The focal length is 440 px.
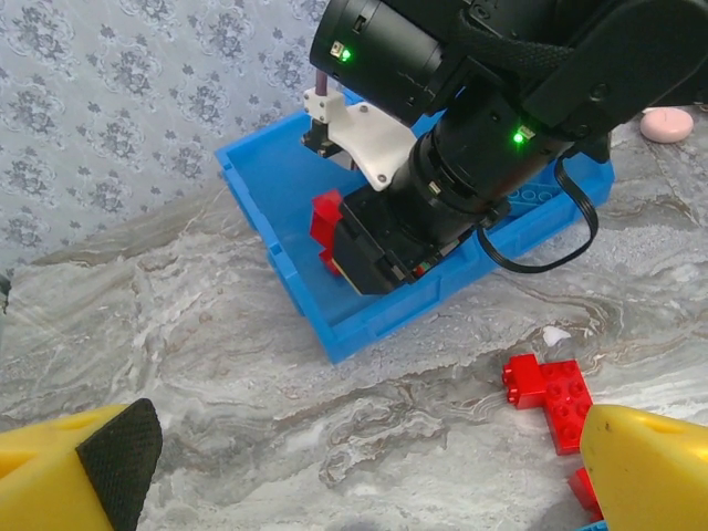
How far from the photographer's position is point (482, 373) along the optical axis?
1.190 ft

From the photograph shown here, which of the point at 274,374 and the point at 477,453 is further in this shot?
the point at 274,374

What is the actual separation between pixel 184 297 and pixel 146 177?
0.203m

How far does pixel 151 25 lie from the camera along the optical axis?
0.471m

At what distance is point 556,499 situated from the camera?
0.297 m

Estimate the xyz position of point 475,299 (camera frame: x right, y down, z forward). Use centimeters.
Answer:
(10.9, 3.1, 40.8)

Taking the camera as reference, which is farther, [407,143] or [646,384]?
[646,384]

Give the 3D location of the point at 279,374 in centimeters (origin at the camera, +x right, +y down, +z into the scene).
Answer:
(-7.4, 10.0, 40.0)

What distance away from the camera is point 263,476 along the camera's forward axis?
34.6 cm

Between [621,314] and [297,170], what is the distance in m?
0.353

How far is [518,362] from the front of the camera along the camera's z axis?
33.1cm

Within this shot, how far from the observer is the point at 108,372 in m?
0.440

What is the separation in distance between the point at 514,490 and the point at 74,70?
0.589 meters

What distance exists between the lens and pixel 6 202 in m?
0.533

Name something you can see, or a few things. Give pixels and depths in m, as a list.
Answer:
- white bracket [371,137]: 0.283 m

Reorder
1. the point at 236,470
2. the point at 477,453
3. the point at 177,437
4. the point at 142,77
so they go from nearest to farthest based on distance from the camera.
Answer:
the point at 477,453 < the point at 236,470 < the point at 177,437 < the point at 142,77

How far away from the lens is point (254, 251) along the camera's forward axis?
0.506 meters

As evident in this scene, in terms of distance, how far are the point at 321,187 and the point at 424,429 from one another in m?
0.303
